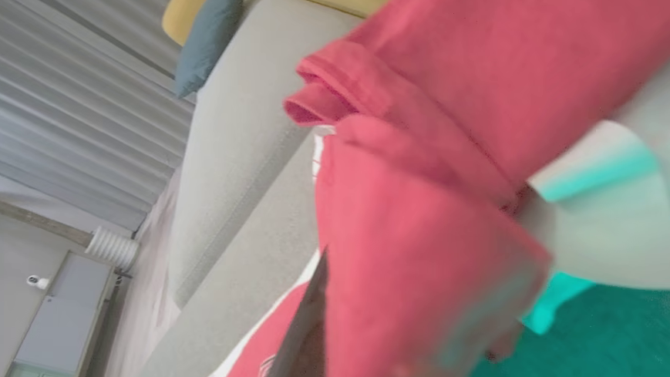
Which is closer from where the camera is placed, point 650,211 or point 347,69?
point 650,211

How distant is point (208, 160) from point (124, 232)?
3827 mm

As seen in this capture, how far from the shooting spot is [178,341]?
352mm

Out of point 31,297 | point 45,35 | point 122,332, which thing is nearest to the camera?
point 122,332

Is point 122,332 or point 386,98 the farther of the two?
point 122,332

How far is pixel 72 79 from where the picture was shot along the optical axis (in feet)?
10.837

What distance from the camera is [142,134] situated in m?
3.628

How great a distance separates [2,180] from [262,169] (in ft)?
13.232

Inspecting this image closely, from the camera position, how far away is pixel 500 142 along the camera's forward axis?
109 millimetres

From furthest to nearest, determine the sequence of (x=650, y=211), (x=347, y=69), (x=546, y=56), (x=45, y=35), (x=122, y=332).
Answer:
(x=45, y=35), (x=122, y=332), (x=347, y=69), (x=546, y=56), (x=650, y=211)

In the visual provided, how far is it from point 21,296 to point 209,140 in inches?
111.90

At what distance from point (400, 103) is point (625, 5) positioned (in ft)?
0.223

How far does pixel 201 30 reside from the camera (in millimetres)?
1605

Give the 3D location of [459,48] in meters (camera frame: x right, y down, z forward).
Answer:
(0.043, -0.048, 0.132)

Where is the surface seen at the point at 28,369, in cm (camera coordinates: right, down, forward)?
(-167.6, 98.9, 202.0)

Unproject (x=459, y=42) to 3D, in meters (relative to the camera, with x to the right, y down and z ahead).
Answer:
(0.043, -0.050, 0.134)

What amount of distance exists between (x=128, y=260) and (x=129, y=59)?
1709 millimetres

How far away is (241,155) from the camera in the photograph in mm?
584

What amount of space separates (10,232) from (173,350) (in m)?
3.590

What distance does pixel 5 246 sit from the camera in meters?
2.887

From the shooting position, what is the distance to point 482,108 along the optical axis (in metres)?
0.118

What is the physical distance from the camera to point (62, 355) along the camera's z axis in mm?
2196

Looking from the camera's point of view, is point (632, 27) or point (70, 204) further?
point (70, 204)
